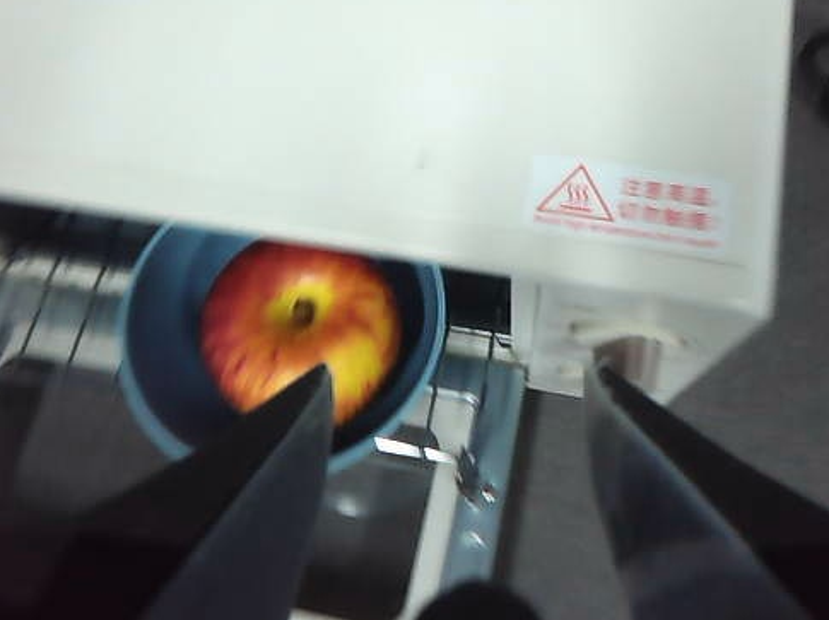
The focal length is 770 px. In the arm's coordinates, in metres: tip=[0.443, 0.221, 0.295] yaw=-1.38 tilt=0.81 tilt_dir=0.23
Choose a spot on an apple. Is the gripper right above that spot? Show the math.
Apple: pixel (301, 330)
Going straight down, the gripper lands at: (478, 515)
Offset right in the image ≈ -0.060 m
Offset up in the image ≈ 0.049 m
Image right, in the arm's axes = (cos(yaw), sin(yaw)) = (cos(-1.38), sin(-1.38)) = (0.190, -0.982)
Image up, in the arm's axes = (-sin(yaw), cos(yaw)) = (0.982, 0.190)
Move = offset right × image right + offset up × image up = -0.060 × (0.190, -0.982) + 0.049 × (0.982, 0.190) = (0.037, 0.068) m
Target = tip + move = (0.443, 0.221) + (0.037, 0.068) = (0.480, 0.289) m
Length of the move = √(0.037² + 0.068²) = 0.077 m
Lined up (within 0.02 m)? 0.077 ≥ 0.02, so no
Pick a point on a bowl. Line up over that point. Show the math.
Bowl: pixel (163, 342)
Going straight down, the gripper lands at: (478, 515)
Offset right in the image ≈ -0.115 m
Offset up in the image ≈ 0.051 m
Image right, in the arm's axes = (cos(yaw), sin(yaw)) = (cos(-1.38), sin(-1.38)) = (0.190, -0.982)
Image up, in the arm's axes = (-sin(yaw), cos(yaw)) = (0.982, 0.190)
Move = offset right × image right + offset up × image up = -0.115 × (0.190, -0.982) + 0.051 × (0.982, 0.190) = (0.028, 0.123) m
Target = tip + move = (0.443, 0.221) + (0.028, 0.123) = (0.471, 0.344) m
Length of the move = √(0.028² + 0.123²) = 0.126 m
Lined up already (within 0.02 m)? 0.126 ≥ 0.02, so no
